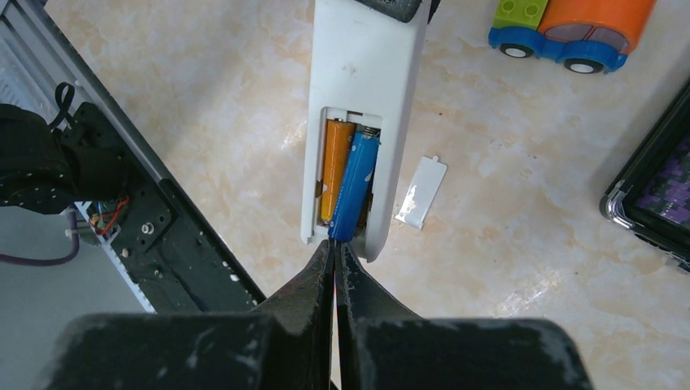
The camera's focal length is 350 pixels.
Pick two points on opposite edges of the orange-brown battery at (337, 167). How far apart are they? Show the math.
True span ~ 3.5 cm
Opposite edges: (335, 207), (341, 121)
Span in pixels = sqrt((341 - 335)**2 + (207 - 121)**2) = 86 px
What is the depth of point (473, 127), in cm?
29.7
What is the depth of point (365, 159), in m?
0.129
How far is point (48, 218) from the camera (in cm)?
47.0
